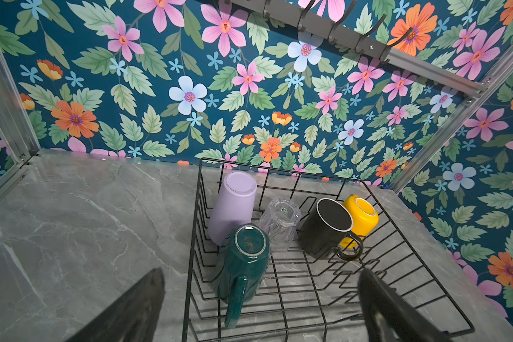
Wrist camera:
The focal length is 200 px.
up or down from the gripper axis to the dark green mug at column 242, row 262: Down
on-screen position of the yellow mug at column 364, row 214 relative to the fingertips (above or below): Above
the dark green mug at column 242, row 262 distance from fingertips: 18 centimeters
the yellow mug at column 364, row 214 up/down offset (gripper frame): 19 centimeters down
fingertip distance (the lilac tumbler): 25 centimeters
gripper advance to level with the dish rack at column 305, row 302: 17 centimeters
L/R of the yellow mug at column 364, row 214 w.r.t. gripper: Right
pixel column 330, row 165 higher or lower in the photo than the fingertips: Higher
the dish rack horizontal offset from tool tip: 9 centimeters right
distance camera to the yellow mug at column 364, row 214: 43 centimeters
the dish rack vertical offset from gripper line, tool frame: 30 centimeters down
